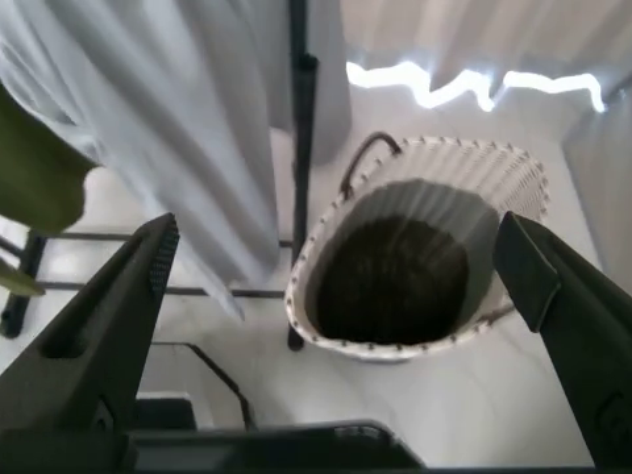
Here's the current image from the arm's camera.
Query: Tell me how far into the scene the point at (67, 250) sits, measured from the camera.
Result: About 1.2 metres.
Query: Find the depth of the point at (527, 116).
Result: About 1.4 metres.
Query: In three-dimensional space, how far apart are the point at (67, 250) and the point at (481, 53)?
Result: About 1.4 metres.
Query: For my depth test, please say which of the point at (365, 261) and the point at (481, 53) is the farther object.
Result: The point at (481, 53).
